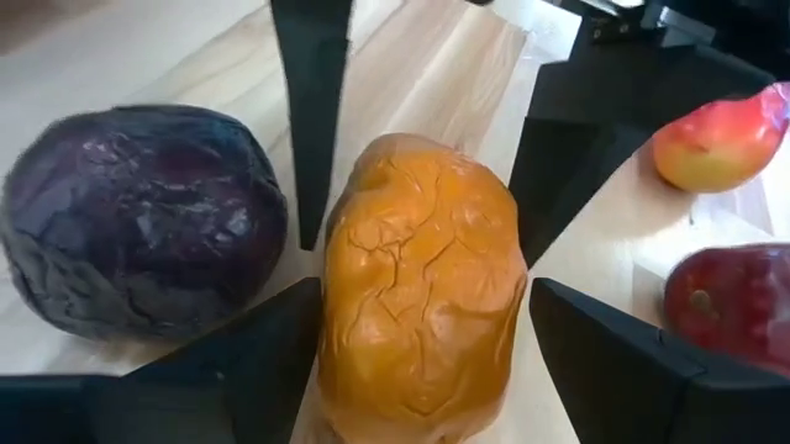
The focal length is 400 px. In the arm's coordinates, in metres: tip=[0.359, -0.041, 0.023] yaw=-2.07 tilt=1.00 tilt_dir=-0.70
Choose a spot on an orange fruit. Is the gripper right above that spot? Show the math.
Orange fruit: at (420, 284)
Spot straight below the gripper: (434, 296)
Error right in the image ≈ -0.011 m
Error up in the image ≈ -0.008 m (measured in the arm's xy plane; from this camera angle, the point appears above the landing spot)
Image right, in the arm's axes = (cos(yaw), sin(yaw)) = (cos(-2.07), sin(-2.07)) = (-0.479, -0.878)
Image up, in the arm's axes = (-sin(yaw), cos(yaw)) = (0.878, -0.479)
Move = error right × image right + error up × image up = -0.011 × (-0.479, -0.878) + (-0.008) × (0.878, -0.479) = (-0.002, 0.013) m
Target = tip + move = (0.359, -0.041) + (-0.002, 0.013) = (0.357, -0.028) m
Length of the move = √((-0.002)² + 0.013²) = 0.013 m
Lined up (within 0.02 m)? 0.013 < 0.02, so yes
